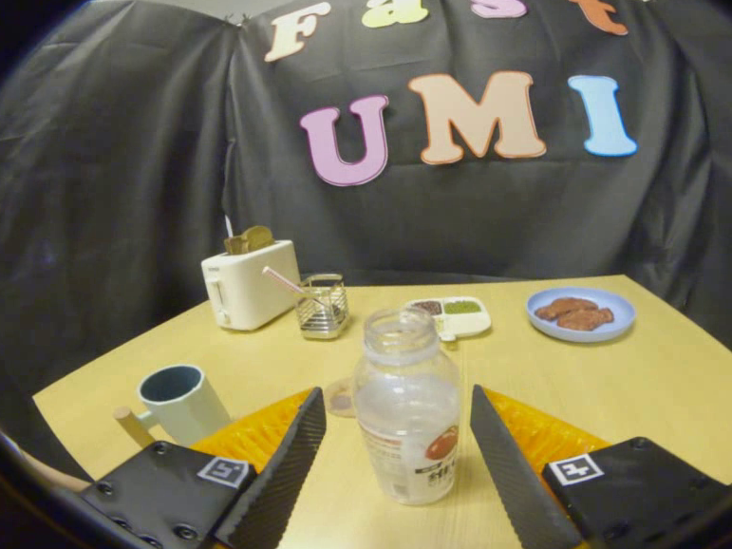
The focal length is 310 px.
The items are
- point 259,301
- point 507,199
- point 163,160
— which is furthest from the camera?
point 163,160

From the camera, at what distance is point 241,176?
1081 millimetres

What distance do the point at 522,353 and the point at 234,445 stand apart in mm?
397

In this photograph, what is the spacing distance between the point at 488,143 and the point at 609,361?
0.672 m

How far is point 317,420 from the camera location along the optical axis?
0.129 m

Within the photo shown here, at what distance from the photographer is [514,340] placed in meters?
0.422

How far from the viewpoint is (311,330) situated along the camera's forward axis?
0.511 metres

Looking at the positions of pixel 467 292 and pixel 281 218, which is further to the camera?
pixel 281 218

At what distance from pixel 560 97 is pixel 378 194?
2.064 feet

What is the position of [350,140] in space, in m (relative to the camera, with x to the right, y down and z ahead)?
(-0.058, -0.470, 0.875)

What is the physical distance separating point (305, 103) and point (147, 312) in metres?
0.939

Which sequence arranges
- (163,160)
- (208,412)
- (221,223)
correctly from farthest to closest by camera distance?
(221,223), (163,160), (208,412)

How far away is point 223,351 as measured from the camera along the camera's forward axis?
1.689 feet

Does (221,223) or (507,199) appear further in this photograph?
(221,223)

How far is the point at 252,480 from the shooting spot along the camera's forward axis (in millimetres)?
67

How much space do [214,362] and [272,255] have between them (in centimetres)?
27.8

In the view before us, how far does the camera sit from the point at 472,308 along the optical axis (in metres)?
0.546

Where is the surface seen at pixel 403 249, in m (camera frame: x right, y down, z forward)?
(0.107, -0.084, 0.901)

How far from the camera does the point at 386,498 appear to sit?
191mm

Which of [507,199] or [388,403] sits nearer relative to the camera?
[388,403]

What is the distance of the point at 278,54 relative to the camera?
2.915ft

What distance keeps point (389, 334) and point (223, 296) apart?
512 mm

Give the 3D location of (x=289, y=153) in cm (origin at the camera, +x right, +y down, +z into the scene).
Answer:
(-27.7, -47.4, 98.1)
